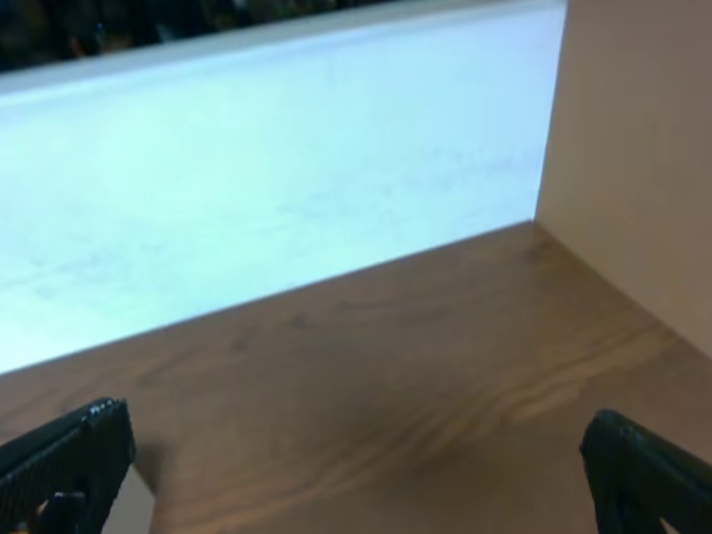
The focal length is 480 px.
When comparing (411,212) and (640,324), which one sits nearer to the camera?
(640,324)

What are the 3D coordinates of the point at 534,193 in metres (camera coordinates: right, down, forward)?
(0.317, -0.130, 0.852)

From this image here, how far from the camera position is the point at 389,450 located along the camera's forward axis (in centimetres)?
54.5

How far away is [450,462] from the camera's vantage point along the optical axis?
1.725ft

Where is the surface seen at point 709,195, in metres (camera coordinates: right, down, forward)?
(0.402, -0.082, 0.544)

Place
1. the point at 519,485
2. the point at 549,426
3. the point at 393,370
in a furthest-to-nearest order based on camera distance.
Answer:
the point at 393,370 → the point at 549,426 → the point at 519,485

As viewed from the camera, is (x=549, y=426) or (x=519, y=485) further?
(x=549, y=426)

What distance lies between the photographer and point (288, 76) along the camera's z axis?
60.0cm

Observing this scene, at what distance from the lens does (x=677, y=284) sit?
0.620 m

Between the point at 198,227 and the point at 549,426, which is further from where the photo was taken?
the point at 198,227

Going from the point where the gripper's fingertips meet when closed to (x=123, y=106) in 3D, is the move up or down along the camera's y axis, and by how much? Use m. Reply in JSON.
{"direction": "up", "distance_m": 0.222}

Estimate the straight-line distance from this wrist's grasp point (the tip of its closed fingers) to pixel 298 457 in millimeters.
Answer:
492

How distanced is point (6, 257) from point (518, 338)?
26.56 inches

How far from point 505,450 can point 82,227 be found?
58.0cm

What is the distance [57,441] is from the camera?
0.250 feet

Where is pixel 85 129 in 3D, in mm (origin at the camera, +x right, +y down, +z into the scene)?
(-315, -160, 554)

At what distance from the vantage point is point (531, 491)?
1.609ft

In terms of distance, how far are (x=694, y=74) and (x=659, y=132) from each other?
3.02 inches

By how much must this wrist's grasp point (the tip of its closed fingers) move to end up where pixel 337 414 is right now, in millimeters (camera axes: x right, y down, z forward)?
(-22, 146, 495)

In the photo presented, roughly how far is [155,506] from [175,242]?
0.332m

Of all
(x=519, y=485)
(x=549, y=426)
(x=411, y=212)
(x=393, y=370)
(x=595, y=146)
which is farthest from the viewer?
(x=411, y=212)

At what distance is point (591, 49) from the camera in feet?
2.126

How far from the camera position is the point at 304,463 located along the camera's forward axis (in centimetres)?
54.2

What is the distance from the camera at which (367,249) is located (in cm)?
79.4

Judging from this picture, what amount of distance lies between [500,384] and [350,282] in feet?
0.966

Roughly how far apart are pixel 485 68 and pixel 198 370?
58.9 cm

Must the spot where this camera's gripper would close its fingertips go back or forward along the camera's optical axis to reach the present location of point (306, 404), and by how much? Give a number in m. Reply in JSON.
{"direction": "forward", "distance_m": 0.512}
